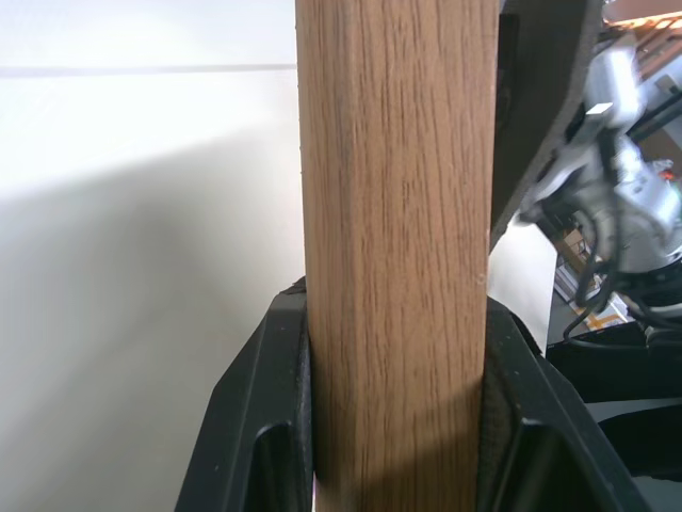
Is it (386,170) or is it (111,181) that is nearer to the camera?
(386,170)

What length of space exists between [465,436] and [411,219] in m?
0.04

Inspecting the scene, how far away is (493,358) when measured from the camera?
6.6cm

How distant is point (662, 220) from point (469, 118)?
0.28 m

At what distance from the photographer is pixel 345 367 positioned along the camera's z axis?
0.06m

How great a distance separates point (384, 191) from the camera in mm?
61

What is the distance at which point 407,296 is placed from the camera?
63mm

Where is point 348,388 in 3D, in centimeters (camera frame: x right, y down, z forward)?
(0.1, 2.0, 6.3)

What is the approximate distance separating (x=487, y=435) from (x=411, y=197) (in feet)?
0.12

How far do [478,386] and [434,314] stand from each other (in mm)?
14

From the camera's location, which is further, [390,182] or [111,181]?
[111,181]

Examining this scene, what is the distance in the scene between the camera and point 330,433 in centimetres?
6.7

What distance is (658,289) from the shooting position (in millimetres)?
301

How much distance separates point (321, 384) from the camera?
6.8cm

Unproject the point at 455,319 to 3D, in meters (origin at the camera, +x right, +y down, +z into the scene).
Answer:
(0.017, 0.009, 0.064)

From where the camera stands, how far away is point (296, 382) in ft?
0.20

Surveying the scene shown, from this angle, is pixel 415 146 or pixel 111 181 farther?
pixel 111 181

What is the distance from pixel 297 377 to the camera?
0.203ft

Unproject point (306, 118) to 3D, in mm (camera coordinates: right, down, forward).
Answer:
(-6, -22, 68)
